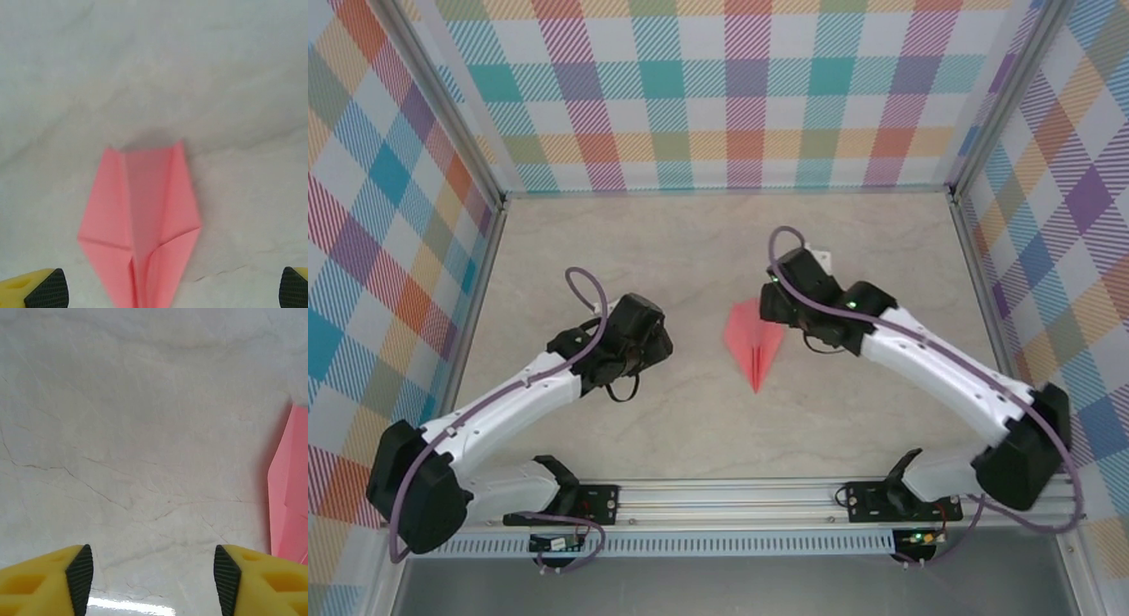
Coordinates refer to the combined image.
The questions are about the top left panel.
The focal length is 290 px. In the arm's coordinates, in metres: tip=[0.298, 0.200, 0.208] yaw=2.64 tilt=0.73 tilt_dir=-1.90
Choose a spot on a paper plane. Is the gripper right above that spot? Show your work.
Paper plane: at (146, 239)
Going straight down, the gripper lands at: (205, 261)
Gap right in the image: about -0.059 m
Gap up in the image: about 0.022 m
Image right, in the arm's axes = (cos(yaw), sin(yaw)) = (cos(2.64), sin(2.64)) = (-0.877, 0.481)
Image up, in the arm's axes = (-sin(yaw), cos(yaw)) = (-0.481, -0.877)
Move = gap right * image right + gap up * image up = -0.059 * (-0.877, 0.481) + 0.022 * (-0.481, -0.877) = (0.041, -0.048) m
New position = tip + move = (0.298, 0.200) + (0.041, -0.048) = (0.339, 0.152) m
Distance to move = sqrt(0.041^2 + (-0.048)^2) = 0.063 m
Lined up (within 0.02 m)? 0.063 >= 0.02, so no
